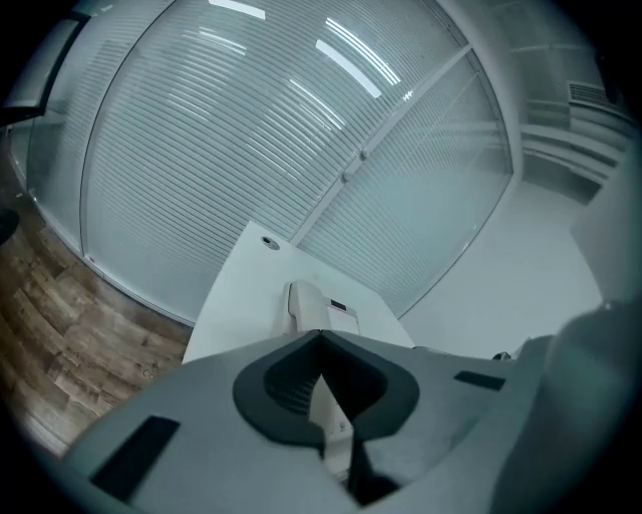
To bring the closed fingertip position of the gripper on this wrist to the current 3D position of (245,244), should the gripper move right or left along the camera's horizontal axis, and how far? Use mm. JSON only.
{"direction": "left", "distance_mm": 200}

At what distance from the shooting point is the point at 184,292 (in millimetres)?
589

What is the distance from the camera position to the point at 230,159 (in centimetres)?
40.2

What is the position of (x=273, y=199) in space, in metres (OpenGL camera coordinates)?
(-0.168, 0.207, -0.504)

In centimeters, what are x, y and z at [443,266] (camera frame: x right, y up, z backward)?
(91.1, -6.7, -94.1)

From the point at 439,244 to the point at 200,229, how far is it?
1.260 metres

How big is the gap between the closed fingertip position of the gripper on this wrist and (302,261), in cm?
41.8

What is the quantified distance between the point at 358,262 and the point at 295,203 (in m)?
0.409

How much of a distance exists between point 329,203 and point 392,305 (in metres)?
0.860

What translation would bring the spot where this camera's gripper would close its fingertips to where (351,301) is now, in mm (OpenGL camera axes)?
(103, -105, -416)

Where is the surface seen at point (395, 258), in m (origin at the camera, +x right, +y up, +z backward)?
(0.409, -0.005, -0.778)

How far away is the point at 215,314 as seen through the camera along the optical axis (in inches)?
6.71

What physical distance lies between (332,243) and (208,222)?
0.503 m

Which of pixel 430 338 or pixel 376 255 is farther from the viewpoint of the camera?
pixel 430 338

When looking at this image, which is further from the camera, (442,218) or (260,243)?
(442,218)

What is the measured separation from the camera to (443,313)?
0.873 metres

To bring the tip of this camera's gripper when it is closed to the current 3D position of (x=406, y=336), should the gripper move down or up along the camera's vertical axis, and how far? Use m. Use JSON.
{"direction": "down", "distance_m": 0.326}

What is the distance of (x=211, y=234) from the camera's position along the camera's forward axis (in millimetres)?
504

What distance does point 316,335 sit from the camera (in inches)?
3.77

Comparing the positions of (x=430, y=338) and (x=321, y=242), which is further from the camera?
(x=430, y=338)

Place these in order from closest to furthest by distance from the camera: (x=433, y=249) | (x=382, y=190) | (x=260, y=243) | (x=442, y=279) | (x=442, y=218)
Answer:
(x=260, y=243) < (x=382, y=190) < (x=442, y=218) < (x=433, y=249) < (x=442, y=279)

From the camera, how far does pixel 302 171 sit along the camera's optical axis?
0.480 metres

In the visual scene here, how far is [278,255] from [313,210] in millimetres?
221

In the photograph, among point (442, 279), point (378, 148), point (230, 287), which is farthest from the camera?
point (442, 279)

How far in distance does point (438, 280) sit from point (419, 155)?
910 millimetres

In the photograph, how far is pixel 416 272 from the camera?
885mm

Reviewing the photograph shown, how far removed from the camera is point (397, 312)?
107.2 cm
